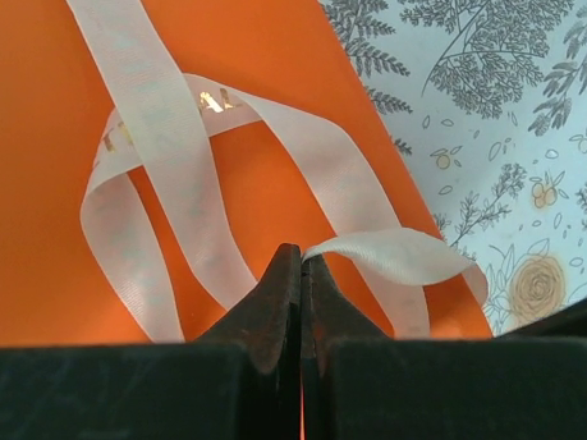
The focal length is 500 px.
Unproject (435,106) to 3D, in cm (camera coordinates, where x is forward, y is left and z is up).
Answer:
(24.3, -7.0, 5.6)

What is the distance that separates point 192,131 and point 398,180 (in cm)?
8.8

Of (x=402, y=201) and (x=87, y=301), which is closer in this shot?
(x=87, y=301)

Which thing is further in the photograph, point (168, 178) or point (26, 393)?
point (168, 178)

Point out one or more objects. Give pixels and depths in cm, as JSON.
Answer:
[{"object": "cream ribbon", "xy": [166, 132], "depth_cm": 16.8}, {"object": "paper", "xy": [8, 182], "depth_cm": 15.5}]

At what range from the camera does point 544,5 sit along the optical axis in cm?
26.0

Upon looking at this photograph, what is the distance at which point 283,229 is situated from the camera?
0.192 metres

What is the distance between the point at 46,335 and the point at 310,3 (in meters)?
0.152

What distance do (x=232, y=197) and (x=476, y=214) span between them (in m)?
0.136

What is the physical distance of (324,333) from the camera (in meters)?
0.084

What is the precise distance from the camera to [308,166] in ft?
0.602

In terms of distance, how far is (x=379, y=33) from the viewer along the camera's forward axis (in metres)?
0.231

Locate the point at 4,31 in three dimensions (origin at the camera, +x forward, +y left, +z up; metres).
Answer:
(0.150, 0.088, 0.058)

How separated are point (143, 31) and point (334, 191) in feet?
0.285

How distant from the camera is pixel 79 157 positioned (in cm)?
16.4

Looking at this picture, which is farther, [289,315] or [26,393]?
[289,315]

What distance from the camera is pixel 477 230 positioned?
0.257m

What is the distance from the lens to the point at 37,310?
16.4 centimetres
